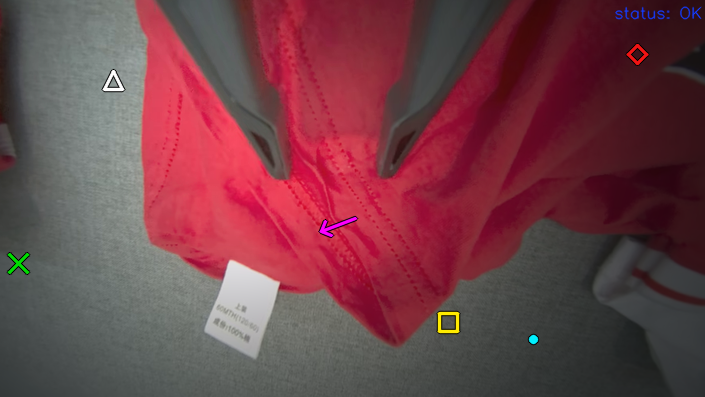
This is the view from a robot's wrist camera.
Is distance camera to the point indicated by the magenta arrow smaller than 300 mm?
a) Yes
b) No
a
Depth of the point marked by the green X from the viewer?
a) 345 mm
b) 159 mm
b
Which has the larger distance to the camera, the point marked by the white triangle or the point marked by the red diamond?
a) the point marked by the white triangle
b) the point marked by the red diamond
a
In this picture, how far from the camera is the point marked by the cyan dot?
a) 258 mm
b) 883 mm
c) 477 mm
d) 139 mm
d
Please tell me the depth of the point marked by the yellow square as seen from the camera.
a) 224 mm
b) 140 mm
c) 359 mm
b
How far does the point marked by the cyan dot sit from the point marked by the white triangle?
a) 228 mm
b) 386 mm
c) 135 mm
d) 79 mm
a
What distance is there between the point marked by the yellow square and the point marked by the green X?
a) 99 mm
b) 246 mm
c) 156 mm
b
